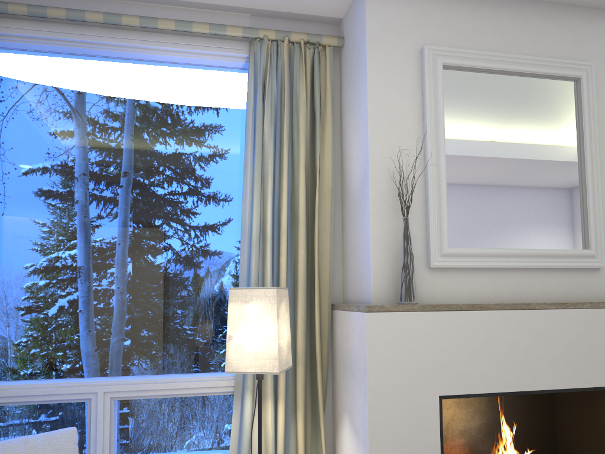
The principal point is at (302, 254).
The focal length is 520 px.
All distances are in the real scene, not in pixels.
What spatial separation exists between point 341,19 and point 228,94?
0.65m

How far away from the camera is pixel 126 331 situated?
7.63 ft

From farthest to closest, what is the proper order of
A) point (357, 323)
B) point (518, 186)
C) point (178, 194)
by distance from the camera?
1. point (178, 194)
2. point (518, 186)
3. point (357, 323)

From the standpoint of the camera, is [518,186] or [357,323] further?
[518,186]

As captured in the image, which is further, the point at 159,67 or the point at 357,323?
the point at 159,67

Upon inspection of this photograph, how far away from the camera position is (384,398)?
77.6 inches

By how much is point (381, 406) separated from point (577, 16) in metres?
1.99

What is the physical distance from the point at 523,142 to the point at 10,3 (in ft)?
7.40

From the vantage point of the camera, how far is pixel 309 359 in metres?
2.36

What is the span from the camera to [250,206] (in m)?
2.37

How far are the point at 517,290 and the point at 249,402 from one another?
49.2 inches

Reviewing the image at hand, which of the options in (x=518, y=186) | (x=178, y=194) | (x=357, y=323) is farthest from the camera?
(x=178, y=194)

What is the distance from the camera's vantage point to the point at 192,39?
2.40 meters

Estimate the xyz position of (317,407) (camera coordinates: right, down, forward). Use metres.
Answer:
(0.07, 0.69, 2.37)

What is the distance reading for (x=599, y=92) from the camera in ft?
7.94

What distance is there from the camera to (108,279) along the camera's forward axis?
2.32m

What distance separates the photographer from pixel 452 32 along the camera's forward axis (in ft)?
7.46

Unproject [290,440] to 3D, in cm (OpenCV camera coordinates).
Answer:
(-5, 82, 231)

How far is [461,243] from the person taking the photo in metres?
2.19

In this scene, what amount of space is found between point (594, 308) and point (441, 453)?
0.90 meters

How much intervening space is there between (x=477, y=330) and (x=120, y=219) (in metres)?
1.60

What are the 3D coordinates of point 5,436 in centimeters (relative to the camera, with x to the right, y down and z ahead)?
(-121, 74, 213)

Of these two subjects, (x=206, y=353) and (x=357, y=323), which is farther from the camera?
(x=206, y=353)
